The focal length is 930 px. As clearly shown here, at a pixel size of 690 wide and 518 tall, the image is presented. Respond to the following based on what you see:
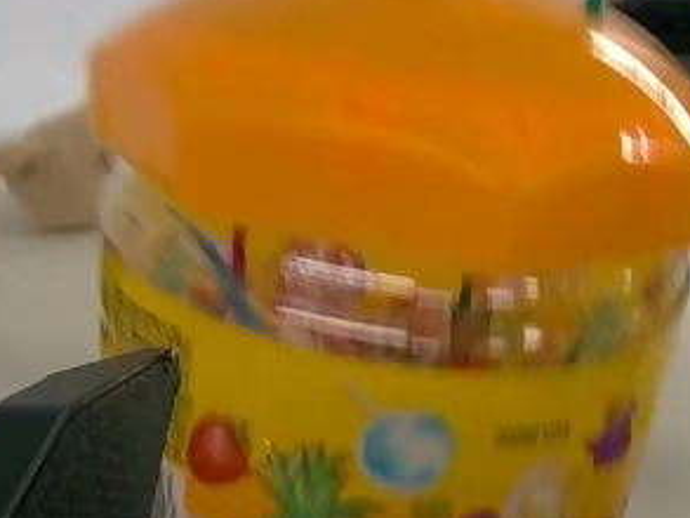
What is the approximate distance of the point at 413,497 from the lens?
6.78 inches

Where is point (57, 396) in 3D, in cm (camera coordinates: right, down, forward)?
(-2.4, 1.2, 8.1)

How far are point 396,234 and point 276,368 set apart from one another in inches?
1.37

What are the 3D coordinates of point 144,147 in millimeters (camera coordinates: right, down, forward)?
(-36, -20, 175)

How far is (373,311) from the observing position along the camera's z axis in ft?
0.534

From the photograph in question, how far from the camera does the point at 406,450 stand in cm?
16.8

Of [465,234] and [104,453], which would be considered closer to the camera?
[104,453]

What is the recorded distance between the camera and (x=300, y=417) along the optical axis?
0.558ft

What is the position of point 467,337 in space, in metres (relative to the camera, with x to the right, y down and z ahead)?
(0.021, 0.014, 0.162)

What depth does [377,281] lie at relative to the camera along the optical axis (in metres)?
0.162

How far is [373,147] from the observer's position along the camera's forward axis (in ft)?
0.499

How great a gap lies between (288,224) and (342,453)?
44 mm

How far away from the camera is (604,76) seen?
168 mm

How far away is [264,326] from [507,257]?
0.045 metres

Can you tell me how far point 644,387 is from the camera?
0.625 ft

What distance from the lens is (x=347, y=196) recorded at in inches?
6.08

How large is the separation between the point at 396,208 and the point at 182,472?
0.075 metres

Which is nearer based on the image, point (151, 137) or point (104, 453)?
point (104, 453)

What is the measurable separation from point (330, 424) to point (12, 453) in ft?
0.334

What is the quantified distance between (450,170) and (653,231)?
43 millimetres

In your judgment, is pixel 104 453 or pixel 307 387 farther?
pixel 307 387
